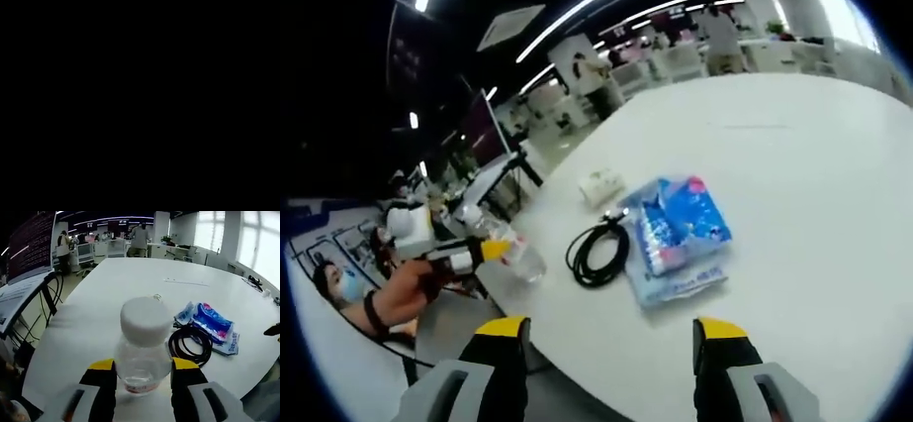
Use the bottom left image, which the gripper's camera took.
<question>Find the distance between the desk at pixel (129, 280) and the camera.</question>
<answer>about 53.8 cm</answer>
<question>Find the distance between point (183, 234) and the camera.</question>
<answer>about 412.2 cm</answer>
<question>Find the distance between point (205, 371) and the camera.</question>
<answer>about 19.6 cm</answer>
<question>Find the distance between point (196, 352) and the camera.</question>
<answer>about 23.3 cm</answer>
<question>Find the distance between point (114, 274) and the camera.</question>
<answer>about 60.3 cm</answer>
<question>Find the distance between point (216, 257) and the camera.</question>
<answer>about 145.1 cm</answer>
